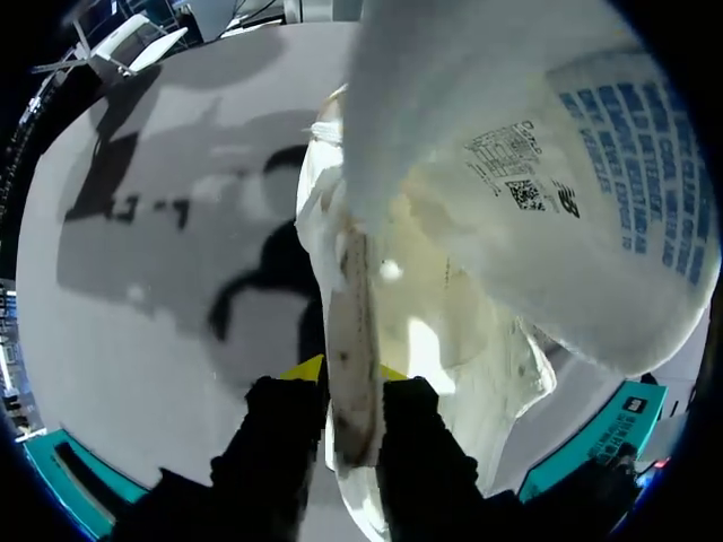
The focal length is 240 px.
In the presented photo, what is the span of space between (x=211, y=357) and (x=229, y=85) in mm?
254

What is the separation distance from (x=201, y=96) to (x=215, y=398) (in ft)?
0.926

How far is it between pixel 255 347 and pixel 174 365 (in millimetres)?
77

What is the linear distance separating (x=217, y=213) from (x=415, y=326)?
0.164 meters

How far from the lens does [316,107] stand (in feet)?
0.556

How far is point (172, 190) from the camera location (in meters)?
0.149

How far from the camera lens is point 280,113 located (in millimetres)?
166

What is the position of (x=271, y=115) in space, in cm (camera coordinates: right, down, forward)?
(-7.0, -13.2, 16.4)

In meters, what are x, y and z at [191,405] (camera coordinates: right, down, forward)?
(-0.129, 0.108, 0.134)

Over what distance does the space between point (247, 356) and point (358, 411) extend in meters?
0.107

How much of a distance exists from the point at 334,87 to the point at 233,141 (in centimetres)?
10.5

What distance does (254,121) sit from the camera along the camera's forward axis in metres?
0.162

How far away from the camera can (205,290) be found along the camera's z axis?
0.480ft

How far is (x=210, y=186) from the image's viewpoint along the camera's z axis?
0.154 meters

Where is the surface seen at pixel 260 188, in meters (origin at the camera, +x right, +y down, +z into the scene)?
(-0.068, -0.060, 0.158)

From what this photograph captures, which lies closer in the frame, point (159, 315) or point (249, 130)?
point (159, 315)

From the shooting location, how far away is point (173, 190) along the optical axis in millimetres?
150

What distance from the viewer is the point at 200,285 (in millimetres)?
146

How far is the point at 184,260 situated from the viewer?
0.146 m

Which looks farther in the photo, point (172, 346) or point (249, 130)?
point (249, 130)
